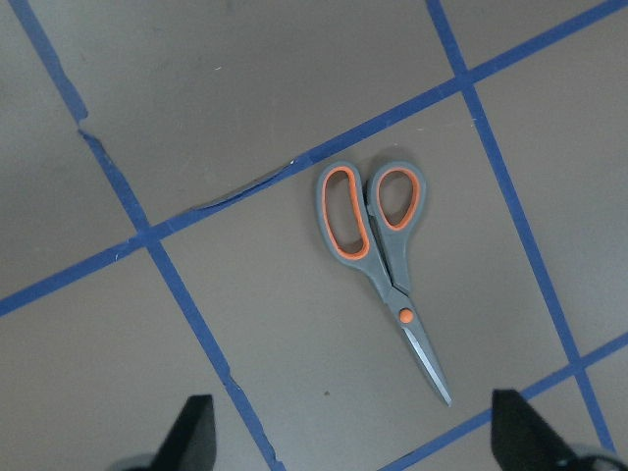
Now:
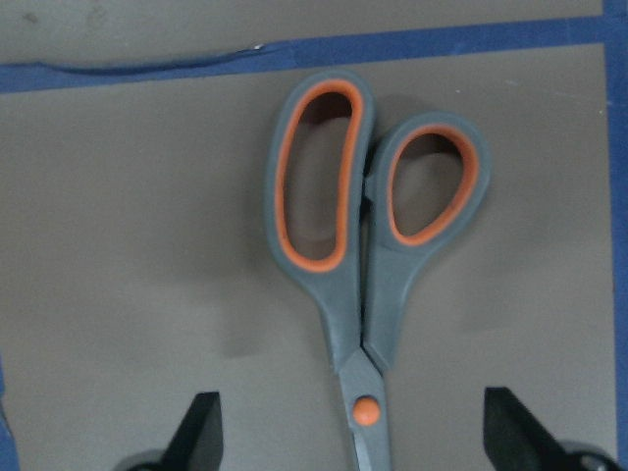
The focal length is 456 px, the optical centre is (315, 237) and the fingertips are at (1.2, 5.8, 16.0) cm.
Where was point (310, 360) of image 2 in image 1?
[370, 301]
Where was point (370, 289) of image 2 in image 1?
[387, 257]
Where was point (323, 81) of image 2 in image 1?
[331, 169]
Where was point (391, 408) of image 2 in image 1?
[417, 310]
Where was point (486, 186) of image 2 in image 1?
[425, 187]
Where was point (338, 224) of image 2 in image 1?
[361, 232]
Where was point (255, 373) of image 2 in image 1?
[345, 317]
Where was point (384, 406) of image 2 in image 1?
[414, 310]
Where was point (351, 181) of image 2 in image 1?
[360, 209]
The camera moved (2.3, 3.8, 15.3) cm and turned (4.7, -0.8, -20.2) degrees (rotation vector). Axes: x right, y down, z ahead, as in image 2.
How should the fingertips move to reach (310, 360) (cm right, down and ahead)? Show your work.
In image 1: (370, 301)
Lens distortion: small
With the camera's turn undone = (370, 301) rotated by (-4.7, 0.8, 20.2) degrees = (345, 356)
Shift in x = 345 − 310 = 35 px
Pixels from centre = 345 − 315 = 30 px
Depth = (focal length × move right − pixels from centre × move ahead) / shift = (456 × 2.3 − 30 × 15.3) / 35 = (1048.8 − 459) / 35 = 589.8 / 35 = 16.9 cm
Right of the camera = (x − centre x) × depth / focal length = (310 − 315) × 16.9 / 456 = -0.2 cm
Down from the camera = (y − centre y) × depth / focal length = (360 − 237) × 16.9 / 456 = 4.6 cm
From the fingertips = (right, down, depth) − fingertips = (-0.2, 4.6, 16.9) − (1.2, 5.8, 16.0) = (-1.4, -1.2, 0.9) cm
Between the fingers? maybe
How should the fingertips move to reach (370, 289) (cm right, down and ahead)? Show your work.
In image 1: (387, 257)
Lens distortion: small
With the camera's turn undone = (387, 257) rotated by (-4.7, 0.8, 20.2) degrees = (376, 319)
Shift in y = 319 − 289 = 30 px
Pixels from centre = 319 − 237 = 82 px
Depth = (focal length × move down − pixels from centre × move ahead) / shift = (456 × 3.8 − 82 × 15.3) / 30 = (1732.8 − 1254.6) / 30 = 478.2 / 30 = 15.9 cm
Right of the camera = (x − centre x) × depth / focal length = (370 − 315) × 15.9 / 456 = 1.9 cm
Down from the camera = (y − centre y) × depth / focal length = (289 − 237) × 15.9 / 456 = 1.8 cm
From the fingertips = (right, down, depth) − fingertips = (1.9, 1.8, 15.9) − (1.2, 5.8, 16.0) = (0.7, -4.0, -0.1) cm
Between the fingers? no
